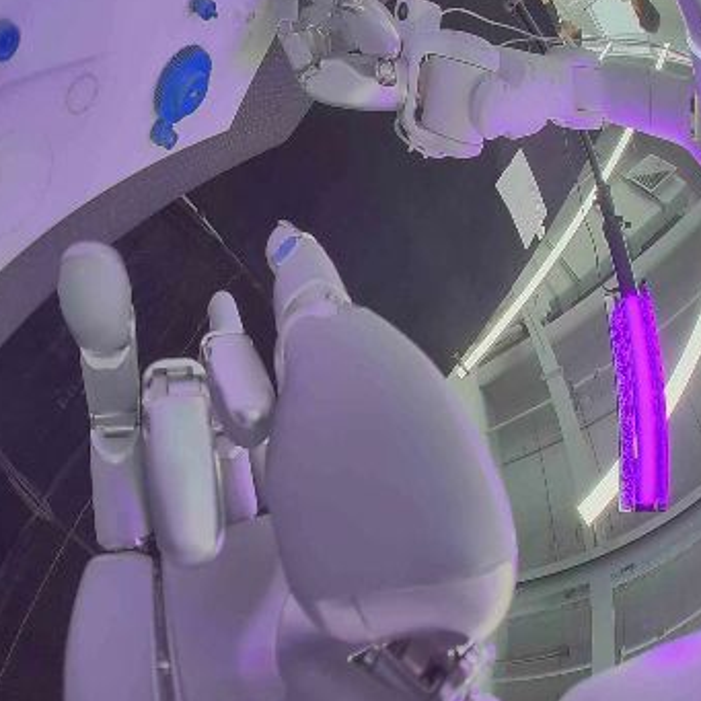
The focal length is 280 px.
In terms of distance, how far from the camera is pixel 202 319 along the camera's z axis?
75.9cm

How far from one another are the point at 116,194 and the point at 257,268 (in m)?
0.784

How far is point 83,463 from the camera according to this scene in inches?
17.33

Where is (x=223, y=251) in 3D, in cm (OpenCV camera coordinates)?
(-45.0, -28.6, 89.8)

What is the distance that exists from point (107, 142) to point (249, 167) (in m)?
0.809

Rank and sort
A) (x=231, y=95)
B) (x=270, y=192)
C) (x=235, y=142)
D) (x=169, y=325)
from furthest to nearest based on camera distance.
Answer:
(x=270, y=192), (x=169, y=325), (x=235, y=142), (x=231, y=95)

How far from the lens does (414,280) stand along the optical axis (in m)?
1.059

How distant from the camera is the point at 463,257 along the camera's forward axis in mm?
1061

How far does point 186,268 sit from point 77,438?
20.75 inches

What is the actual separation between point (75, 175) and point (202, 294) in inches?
28.53

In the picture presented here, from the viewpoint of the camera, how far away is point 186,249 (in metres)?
0.785

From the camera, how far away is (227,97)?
26.5 cm

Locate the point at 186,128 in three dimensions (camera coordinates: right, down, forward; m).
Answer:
(-0.174, -0.200, 0.233)

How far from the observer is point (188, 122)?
8.97 inches

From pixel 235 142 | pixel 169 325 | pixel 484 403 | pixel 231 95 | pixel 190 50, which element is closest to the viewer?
pixel 190 50

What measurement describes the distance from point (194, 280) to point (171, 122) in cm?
69.7

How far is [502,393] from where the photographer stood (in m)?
3.003

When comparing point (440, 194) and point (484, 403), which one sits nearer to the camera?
point (440, 194)

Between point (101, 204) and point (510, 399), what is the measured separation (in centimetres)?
342.3

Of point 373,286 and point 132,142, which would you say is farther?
point 373,286

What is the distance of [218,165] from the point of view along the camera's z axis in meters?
0.396

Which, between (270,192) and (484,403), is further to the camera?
(484,403)

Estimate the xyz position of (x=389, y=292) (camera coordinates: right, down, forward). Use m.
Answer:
(0.151, -0.176, 1.061)
